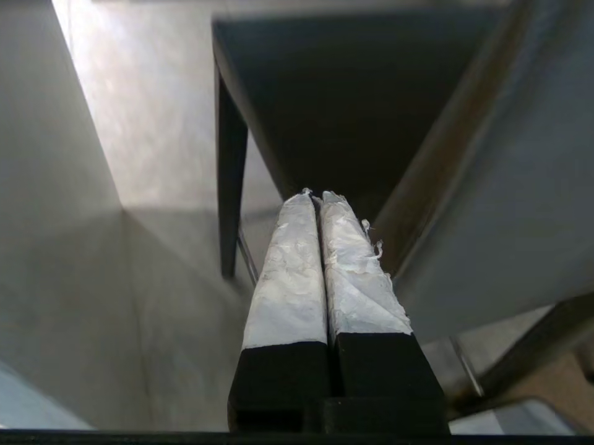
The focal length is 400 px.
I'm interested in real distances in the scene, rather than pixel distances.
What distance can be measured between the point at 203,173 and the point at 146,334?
458mm

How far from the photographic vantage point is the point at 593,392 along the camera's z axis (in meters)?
0.843

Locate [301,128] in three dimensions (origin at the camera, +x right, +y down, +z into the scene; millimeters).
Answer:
(4, -88, 379)

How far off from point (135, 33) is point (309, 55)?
1.271 metres

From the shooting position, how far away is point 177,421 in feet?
2.265

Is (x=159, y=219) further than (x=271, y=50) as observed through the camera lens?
Yes

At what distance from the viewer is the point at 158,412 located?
0.694 m

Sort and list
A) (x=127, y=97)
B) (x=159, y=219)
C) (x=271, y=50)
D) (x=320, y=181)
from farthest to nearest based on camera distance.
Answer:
(x=127, y=97)
(x=159, y=219)
(x=271, y=50)
(x=320, y=181)

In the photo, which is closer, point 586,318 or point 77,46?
point 586,318

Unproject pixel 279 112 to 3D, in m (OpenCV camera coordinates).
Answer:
(-0.017, -0.105, 0.386)

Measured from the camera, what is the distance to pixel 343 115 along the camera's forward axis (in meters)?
0.396

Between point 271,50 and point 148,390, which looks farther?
point 148,390

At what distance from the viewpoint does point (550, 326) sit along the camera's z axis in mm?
523

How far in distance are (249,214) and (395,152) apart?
664mm

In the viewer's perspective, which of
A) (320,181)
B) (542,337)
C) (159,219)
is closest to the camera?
(320,181)

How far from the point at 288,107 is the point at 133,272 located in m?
0.616

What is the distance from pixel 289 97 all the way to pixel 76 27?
4.610 ft

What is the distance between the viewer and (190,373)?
74.3cm

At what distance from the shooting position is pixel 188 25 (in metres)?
1.522

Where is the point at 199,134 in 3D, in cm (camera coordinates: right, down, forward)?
(-28.2, -25.5, 115.8)

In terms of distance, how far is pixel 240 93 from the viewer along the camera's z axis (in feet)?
1.328

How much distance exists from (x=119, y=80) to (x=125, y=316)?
0.892 metres

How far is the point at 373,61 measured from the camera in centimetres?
44.8
